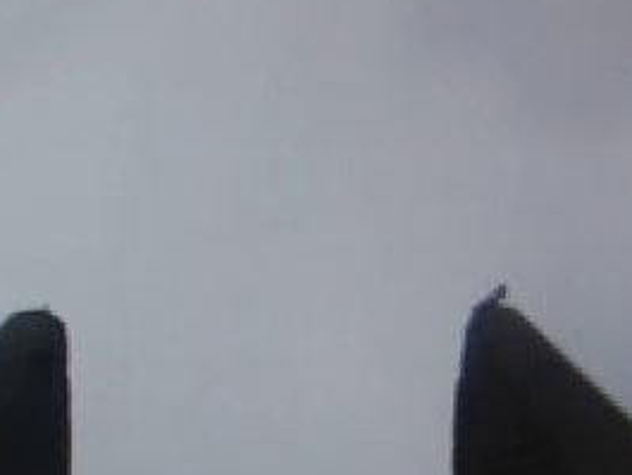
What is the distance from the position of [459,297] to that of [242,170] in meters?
0.063

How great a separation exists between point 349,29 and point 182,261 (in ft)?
0.218

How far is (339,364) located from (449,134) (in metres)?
0.061

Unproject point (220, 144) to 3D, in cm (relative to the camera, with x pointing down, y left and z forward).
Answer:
(-2.1, 2.2, 26.9)

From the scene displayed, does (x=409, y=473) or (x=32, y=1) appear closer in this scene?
(x=32, y=1)

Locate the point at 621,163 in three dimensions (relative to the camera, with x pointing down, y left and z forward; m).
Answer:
(-0.018, -0.073, 0.289)

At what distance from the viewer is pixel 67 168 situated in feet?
0.865

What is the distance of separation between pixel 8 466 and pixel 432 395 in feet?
0.691

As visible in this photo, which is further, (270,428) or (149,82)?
(270,428)

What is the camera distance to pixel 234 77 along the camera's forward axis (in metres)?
0.265

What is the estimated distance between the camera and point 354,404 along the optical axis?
0.295 metres

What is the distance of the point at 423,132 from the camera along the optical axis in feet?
0.910

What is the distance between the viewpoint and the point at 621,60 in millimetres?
282

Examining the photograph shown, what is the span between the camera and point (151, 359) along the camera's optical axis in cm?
28.1

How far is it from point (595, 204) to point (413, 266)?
0.153 feet

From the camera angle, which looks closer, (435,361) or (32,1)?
(32,1)

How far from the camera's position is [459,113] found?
278 mm

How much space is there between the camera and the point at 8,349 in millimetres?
107

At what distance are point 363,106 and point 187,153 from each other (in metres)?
0.043

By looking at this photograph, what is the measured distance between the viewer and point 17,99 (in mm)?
257

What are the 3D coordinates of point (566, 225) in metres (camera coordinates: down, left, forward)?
(-0.003, -0.060, 0.291)
